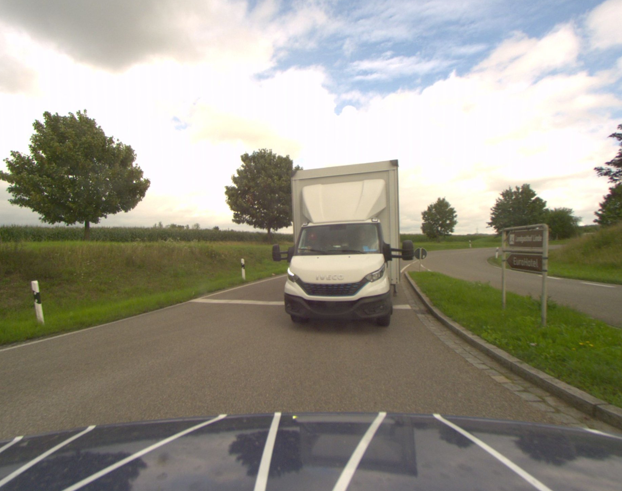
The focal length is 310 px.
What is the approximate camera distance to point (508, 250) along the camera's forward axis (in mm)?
6726

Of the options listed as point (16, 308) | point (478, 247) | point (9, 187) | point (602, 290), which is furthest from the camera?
point (478, 247)

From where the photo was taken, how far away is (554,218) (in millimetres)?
72024

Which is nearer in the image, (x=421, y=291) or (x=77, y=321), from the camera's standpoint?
(x=77, y=321)

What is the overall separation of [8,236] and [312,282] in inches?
1260

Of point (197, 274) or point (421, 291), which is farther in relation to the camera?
point (197, 274)

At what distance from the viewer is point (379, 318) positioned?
594 centimetres

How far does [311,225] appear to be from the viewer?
7.72 meters

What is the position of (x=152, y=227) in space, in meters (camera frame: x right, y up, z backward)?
(-20.10, 2.22, -37.11)

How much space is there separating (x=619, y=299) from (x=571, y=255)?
16.8 metres

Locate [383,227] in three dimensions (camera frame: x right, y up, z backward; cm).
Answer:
(176, 43, -798)

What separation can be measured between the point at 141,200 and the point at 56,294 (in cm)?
1411

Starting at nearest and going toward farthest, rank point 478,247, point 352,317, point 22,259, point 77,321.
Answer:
point 352,317 < point 77,321 < point 22,259 < point 478,247

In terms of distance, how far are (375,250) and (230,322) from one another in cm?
390

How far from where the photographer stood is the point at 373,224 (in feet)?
25.2

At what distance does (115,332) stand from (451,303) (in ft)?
25.7

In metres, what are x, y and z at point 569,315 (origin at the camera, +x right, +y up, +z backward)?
(5.61, -1.56, -7.43)

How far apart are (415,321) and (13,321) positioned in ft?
32.2

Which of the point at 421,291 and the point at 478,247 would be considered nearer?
the point at 421,291

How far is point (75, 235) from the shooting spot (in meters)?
28.1

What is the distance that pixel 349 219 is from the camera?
24.3 feet

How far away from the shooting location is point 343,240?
787 cm

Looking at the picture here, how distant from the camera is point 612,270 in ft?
62.5
